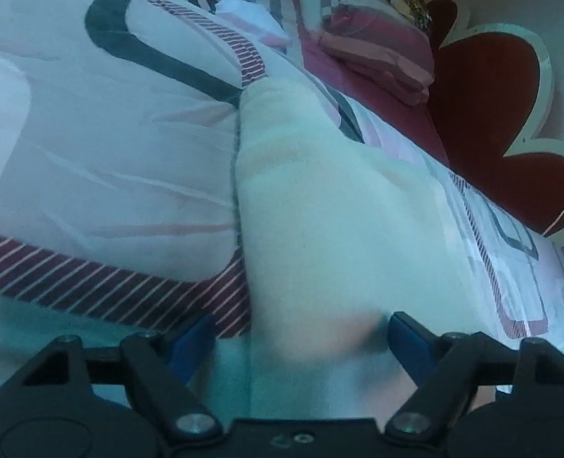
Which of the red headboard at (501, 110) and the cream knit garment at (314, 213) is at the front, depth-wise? cream knit garment
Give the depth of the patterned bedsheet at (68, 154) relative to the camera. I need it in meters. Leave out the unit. 0.137
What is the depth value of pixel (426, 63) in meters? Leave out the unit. 1.164
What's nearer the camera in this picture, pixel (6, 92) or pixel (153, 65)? pixel (6, 92)
